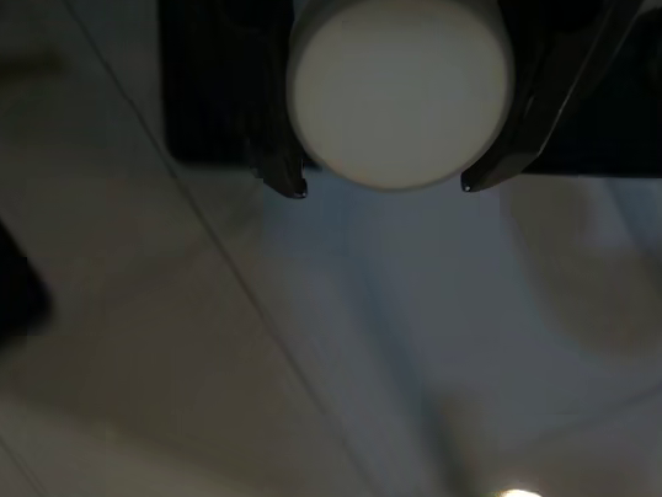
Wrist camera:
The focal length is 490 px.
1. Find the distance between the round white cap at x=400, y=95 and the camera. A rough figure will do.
7 cm
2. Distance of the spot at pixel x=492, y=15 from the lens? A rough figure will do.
7 cm
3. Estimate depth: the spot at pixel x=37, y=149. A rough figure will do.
89 cm
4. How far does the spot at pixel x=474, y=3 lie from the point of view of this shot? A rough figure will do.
7 cm
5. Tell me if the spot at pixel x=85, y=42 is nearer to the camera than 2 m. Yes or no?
yes
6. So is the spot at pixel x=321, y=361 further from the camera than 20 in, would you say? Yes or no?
yes
